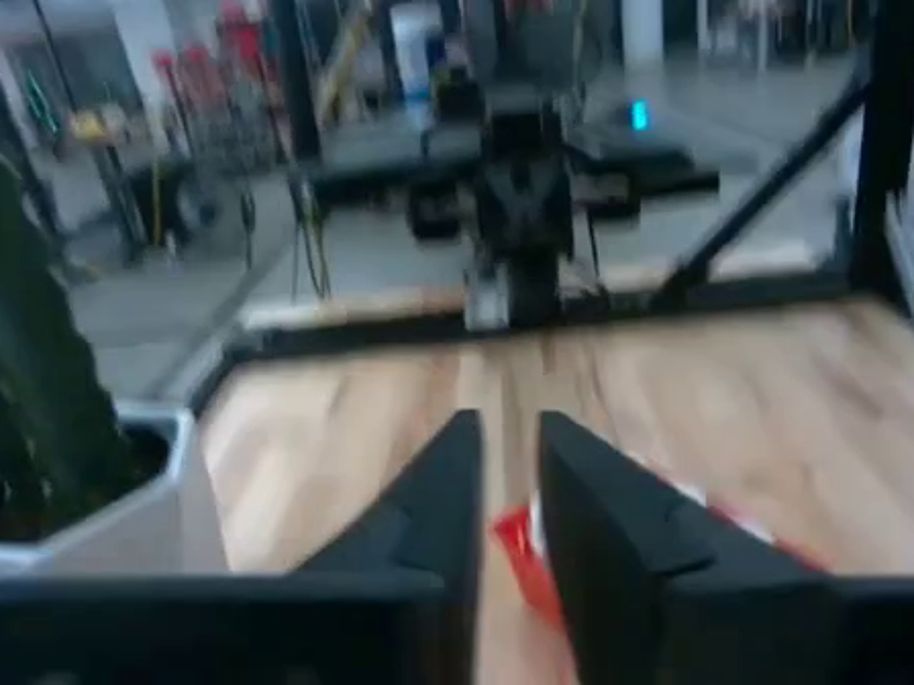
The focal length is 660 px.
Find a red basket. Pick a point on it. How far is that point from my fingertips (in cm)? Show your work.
Where the fingertips would meet: pixel (511, 439), depth ≈ 11.0 cm
Red basket: pixel (533, 580), depth ≈ 39.0 cm
Forward = object depth − fingertip depth = 39.0 − 11.0 = 28.0 cm
Right of the fingertips ≈ 3.9 cm
Down from the fingertips ≈ 13.3 cm
Distance = √(forward² + right² + down²) = √(28.0² + 3.9² + 13.3²) = 31.2 cm
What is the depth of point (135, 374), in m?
2.990
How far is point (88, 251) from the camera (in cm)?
467.9
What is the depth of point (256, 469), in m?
0.608
